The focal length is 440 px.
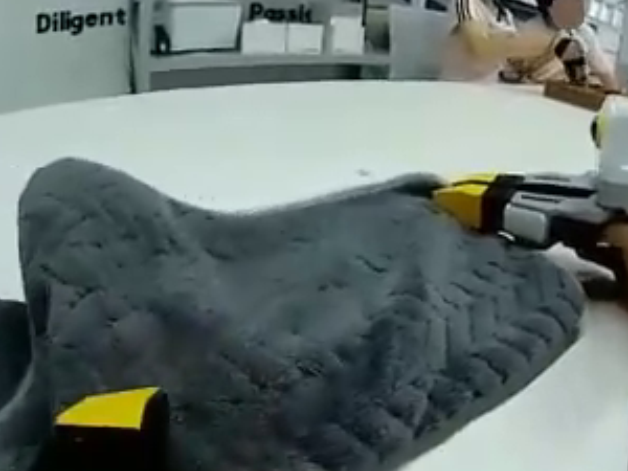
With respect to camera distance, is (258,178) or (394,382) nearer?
(394,382)

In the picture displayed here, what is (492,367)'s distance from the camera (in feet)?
0.619

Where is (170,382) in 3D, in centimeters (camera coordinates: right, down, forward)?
(-5.5, 5.5, 15.4)

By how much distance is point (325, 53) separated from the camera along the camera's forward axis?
2482mm

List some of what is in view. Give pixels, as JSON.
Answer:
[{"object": "grey quilted towel", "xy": [262, 327]}]

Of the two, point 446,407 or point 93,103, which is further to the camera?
point 93,103

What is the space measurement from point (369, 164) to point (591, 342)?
32.2cm

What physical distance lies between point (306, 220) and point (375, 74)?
2818 millimetres

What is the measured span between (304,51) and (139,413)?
2505 millimetres

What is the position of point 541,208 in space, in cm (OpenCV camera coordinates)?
(14.3, -1.6, 25.4)

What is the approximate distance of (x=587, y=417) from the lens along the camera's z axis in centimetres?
17.2

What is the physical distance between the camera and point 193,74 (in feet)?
7.945

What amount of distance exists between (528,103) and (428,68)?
754 mm

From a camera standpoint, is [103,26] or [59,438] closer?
[59,438]

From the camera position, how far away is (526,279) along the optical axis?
233 mm

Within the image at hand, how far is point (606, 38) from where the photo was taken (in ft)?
12.008

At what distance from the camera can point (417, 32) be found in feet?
5.272

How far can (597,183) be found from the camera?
0.227m
